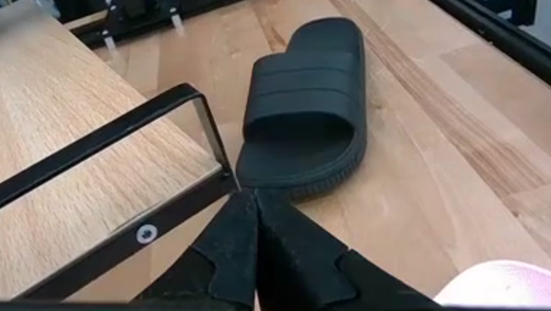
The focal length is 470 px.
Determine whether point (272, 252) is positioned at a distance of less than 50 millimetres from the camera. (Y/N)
N.
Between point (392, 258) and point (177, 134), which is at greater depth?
Point (392, 258).
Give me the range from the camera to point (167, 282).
63 millimetres.
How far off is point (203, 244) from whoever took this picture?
76 millimetres.
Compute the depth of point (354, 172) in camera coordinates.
381 millimetres.
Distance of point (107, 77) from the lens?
252 millimetres.
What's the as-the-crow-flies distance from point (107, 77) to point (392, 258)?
209 millimetres.
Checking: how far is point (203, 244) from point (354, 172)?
313 millimetres.
